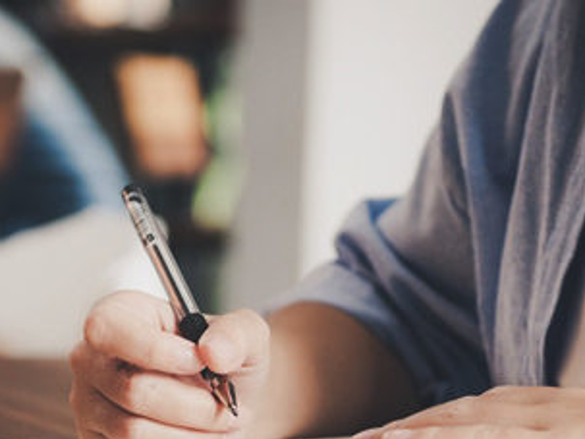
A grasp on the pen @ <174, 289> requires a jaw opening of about 0.9 cm.
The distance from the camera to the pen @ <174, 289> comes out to 95.3 cm.
